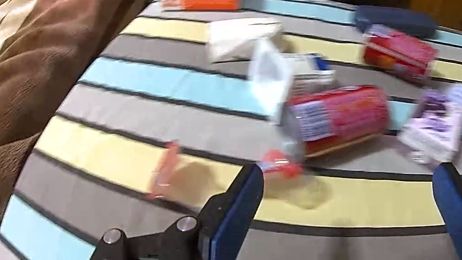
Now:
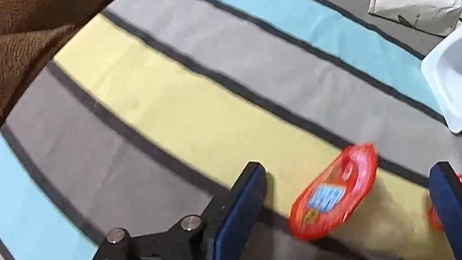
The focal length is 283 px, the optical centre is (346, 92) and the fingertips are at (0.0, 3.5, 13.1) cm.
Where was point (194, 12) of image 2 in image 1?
[104, 99]
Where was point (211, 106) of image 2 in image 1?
[117, 148]
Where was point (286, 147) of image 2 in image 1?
[157, 160]
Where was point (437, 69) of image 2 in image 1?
[260, 84]
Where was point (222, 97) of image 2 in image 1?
[122, 142]
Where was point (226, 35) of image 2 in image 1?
[122, 107]
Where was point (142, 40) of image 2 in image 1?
[79, 123]
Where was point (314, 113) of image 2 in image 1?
[171, 137]
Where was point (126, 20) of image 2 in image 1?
[69, 115]
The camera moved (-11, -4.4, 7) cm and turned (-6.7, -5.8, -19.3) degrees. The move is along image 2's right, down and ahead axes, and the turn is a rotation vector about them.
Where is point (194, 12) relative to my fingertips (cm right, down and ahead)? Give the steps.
Match in image 1: (104, 99)
Lens distortion: too large to triangulate
Depth by eye ≈ 15.3 cm
Right of the camera ≈ -9.5 cm
Down from the camera ≈ -5.0 cm
From the fingertips = (right, down, depth) - fingertips = (-9.5, -5.0, 15.3) - (0.0, 3.5, 13.1) = (-9.5, -8.5, 2.2) cm
Is that point where the fingertips would close? no
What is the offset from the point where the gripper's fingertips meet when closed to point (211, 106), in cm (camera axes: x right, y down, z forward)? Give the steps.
Match in image 1: (117, 148)
Lens distortion: too large to triangulate
Depth by eye ≈ 12.6 cm
Right of the camera ≈ -6.6 cm
Down from the camera ≈ 0.7 cm
From the fingertips = (right, down, depth) - fingertips = (-6.6, 0.7, 12.6) - (0.0, 3.5, 13.1) = (-6.6, -2.8, -0.5) cm
Is that point where the fingertips would close? no
